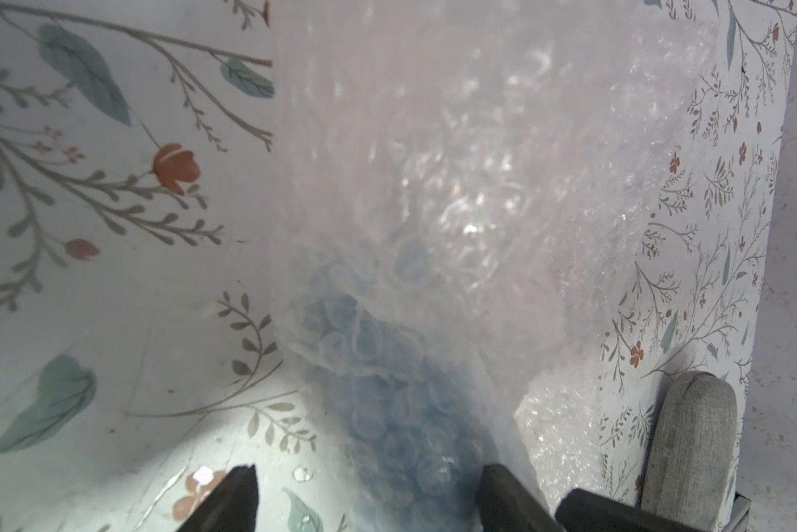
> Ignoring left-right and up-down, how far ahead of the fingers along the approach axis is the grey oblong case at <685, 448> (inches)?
Estimated 4.6 inches.
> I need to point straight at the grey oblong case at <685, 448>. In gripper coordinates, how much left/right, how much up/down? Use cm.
Move 22.9 centimetres right and 12.8 centimetres down.
